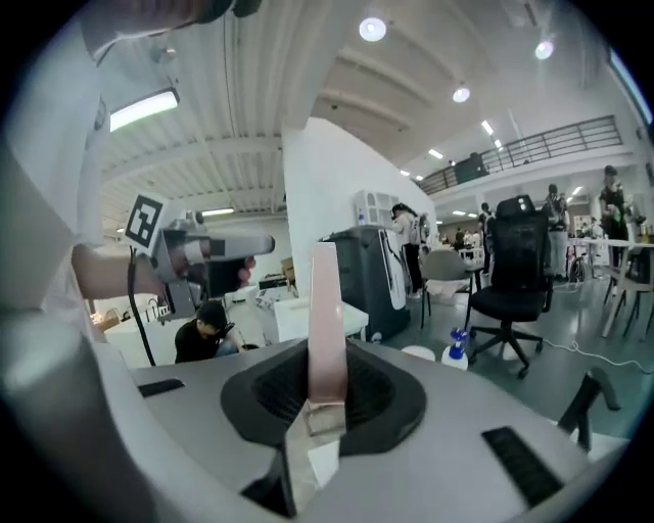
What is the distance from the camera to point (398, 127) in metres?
4.361

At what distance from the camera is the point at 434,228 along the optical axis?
3556 mm

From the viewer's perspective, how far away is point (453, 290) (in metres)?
1.110

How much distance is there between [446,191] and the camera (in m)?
4.212

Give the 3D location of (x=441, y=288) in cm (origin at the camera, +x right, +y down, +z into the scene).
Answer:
(101.1, 22.9, 119.3)

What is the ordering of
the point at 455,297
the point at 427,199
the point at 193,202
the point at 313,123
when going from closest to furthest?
the point at 455,297, the point at 313,123, the point at 193,202, the point at 427,199

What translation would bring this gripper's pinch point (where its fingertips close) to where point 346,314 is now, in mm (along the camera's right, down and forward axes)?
(111, 245, 762)

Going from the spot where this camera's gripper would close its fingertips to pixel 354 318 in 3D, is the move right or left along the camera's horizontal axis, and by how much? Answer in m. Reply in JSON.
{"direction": "right", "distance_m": 0.142}

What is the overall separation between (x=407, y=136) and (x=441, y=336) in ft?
23.450

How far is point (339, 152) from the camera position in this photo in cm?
240.0

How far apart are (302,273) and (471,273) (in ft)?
4.815

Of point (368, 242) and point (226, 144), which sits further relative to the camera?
point (226, 144)

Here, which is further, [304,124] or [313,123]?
[313,123]

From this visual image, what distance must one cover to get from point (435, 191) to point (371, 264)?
576.5cm

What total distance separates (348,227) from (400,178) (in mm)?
1864

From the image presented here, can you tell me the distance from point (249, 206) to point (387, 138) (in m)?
5.857

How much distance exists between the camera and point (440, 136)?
12.664ft

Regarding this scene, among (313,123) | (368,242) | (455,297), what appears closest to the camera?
(368,242)

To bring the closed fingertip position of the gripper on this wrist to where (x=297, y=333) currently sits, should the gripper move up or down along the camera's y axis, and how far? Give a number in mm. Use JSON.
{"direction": "down", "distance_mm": 287}

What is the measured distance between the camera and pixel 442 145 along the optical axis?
167.65 inches

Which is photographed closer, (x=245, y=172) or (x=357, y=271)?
(x=357, y=271)

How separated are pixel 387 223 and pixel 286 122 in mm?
2209

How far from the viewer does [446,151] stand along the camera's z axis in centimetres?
457.1

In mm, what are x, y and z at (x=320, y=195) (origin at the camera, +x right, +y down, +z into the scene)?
(-129, -1015, 2208)

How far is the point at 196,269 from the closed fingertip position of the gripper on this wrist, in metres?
0.181

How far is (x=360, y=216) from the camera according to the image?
160.5 centimetres

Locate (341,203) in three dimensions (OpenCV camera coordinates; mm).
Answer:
(212, -975, 2439)
